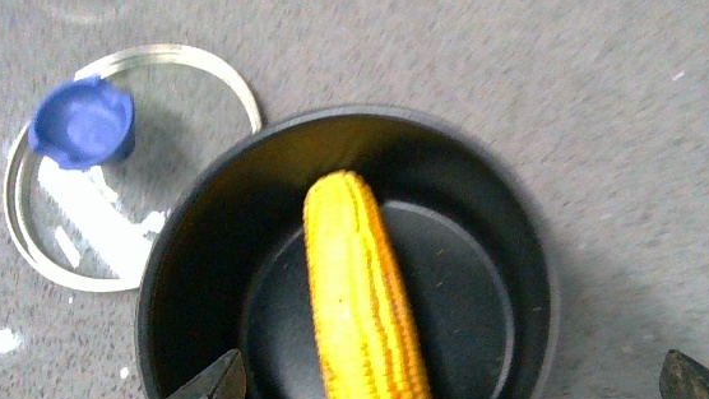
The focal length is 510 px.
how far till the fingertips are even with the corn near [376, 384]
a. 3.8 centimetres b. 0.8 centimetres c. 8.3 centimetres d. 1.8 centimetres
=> c
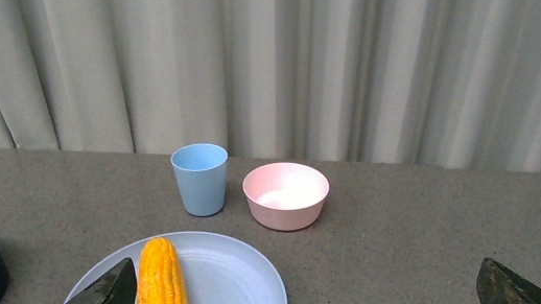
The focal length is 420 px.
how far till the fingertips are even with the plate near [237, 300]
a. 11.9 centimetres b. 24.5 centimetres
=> b
